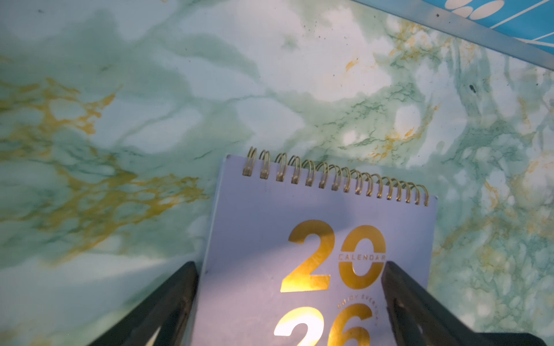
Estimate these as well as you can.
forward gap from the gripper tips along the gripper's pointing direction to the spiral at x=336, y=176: 3.8 centimeters
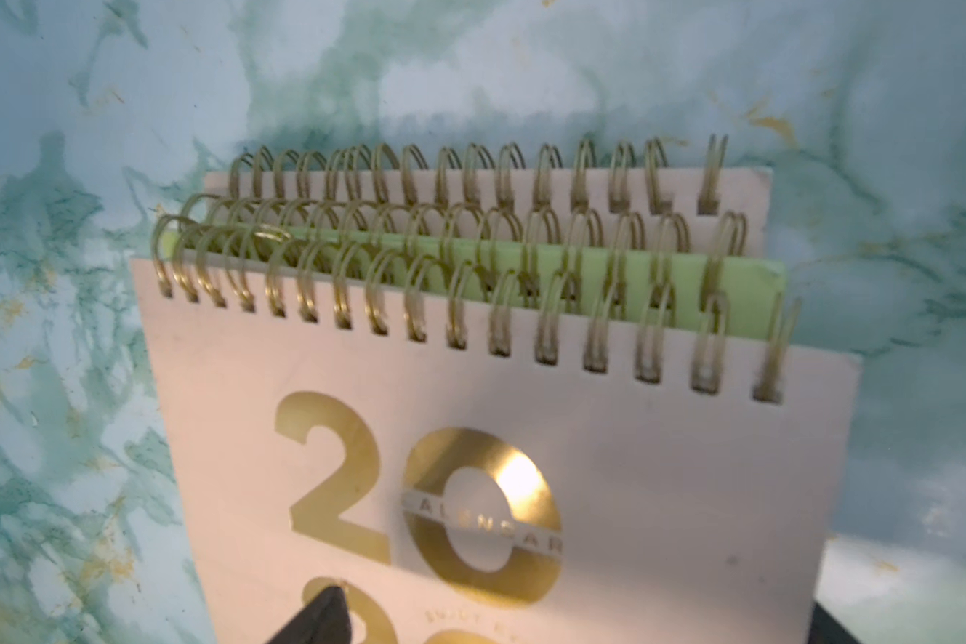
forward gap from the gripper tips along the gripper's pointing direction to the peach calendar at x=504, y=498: 0.6 centimeters
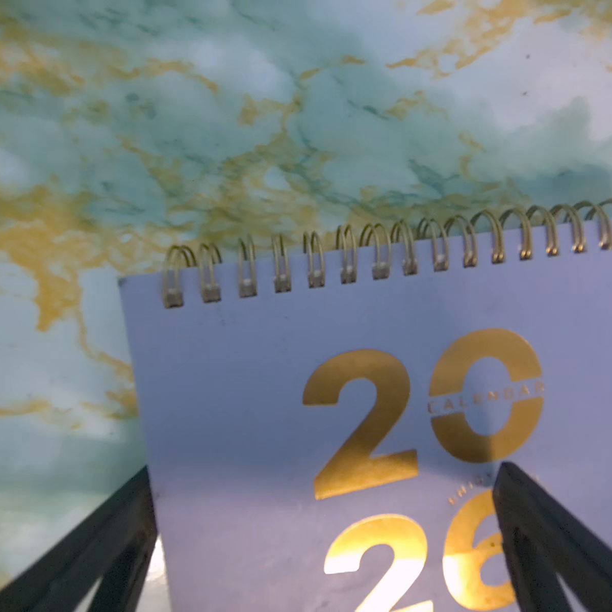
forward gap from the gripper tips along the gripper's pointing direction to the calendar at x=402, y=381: 1.4 centimeters
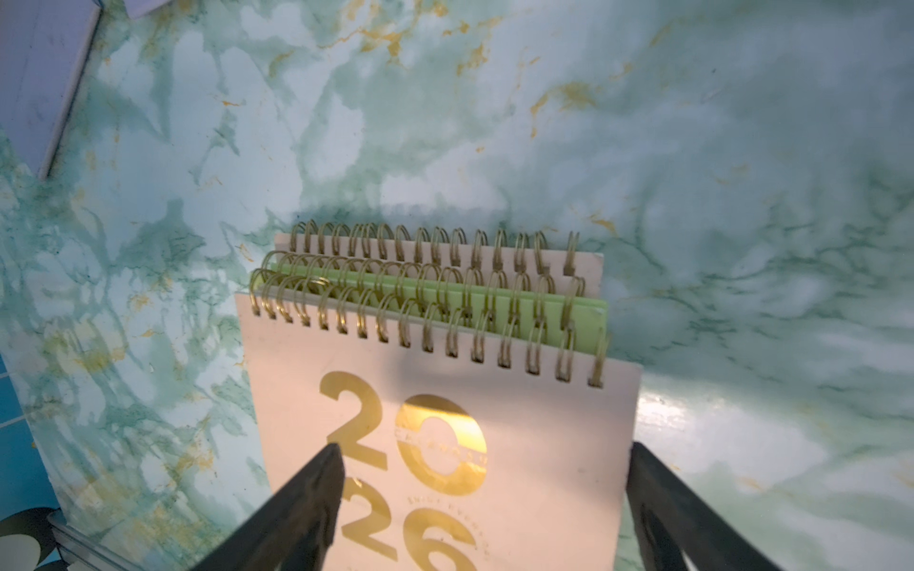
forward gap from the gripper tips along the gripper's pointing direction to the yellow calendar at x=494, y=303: 2.7 centimeters
